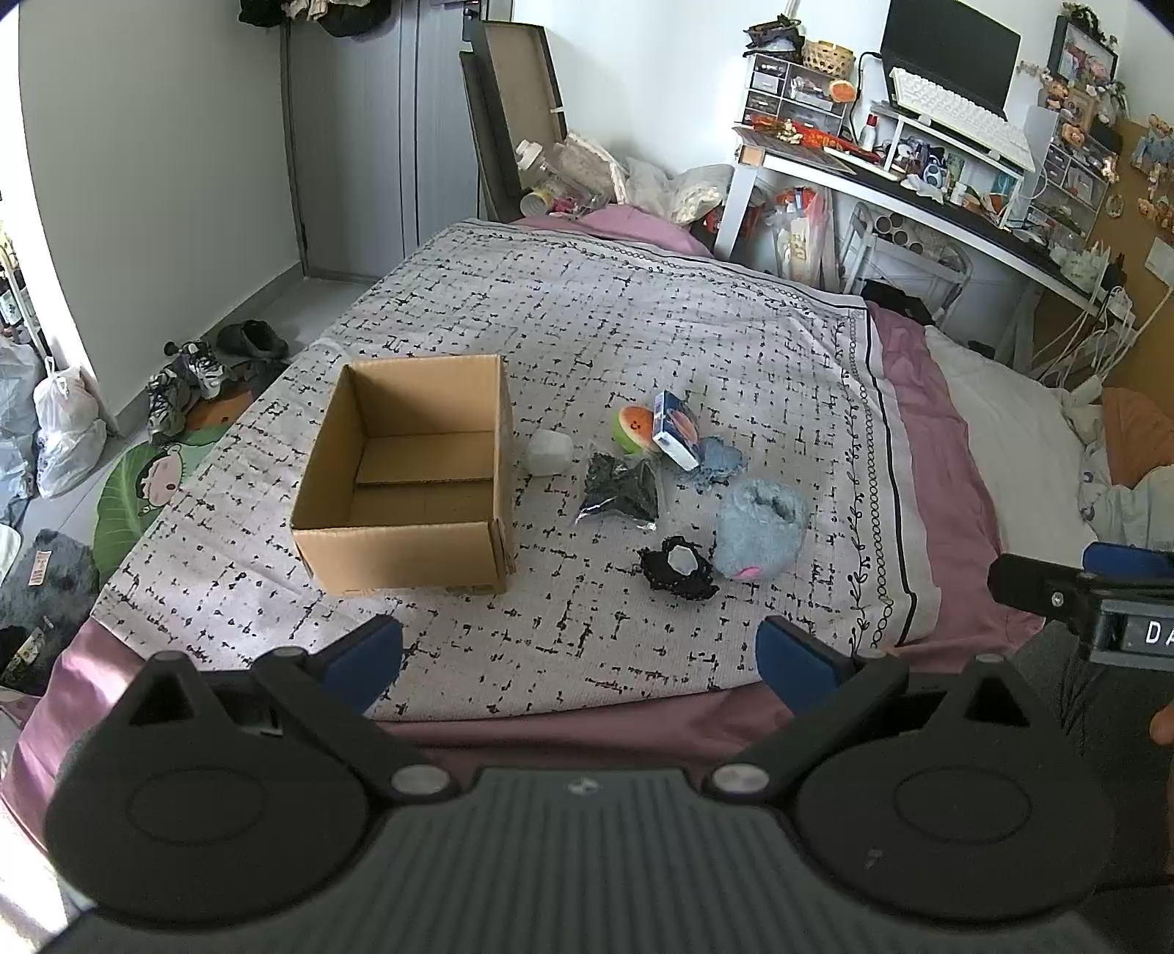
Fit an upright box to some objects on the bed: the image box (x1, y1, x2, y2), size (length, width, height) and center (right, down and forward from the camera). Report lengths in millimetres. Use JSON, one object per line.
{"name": "blue-gray cloth", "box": [712, 479, 808, 581], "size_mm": [77, 69, 68], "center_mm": [140, 53, 434]}
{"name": "clear bag of black material", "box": [575, 448, 665, 531], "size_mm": [74, 73, 36], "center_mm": [33, 9, 484]}
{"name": "cardboard box", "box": [291, 355, 514, 596], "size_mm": [210, 167, 89], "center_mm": [-146, -8, 442]}
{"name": "blue-gray cloth", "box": [686, 437, 744, 490], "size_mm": [58, 43, 21], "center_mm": [127, -9, 522]}
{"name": "orange and green toy", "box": [613, 405, 657, 454], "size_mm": [44, 33, 34], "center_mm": [44, -38, 530]}

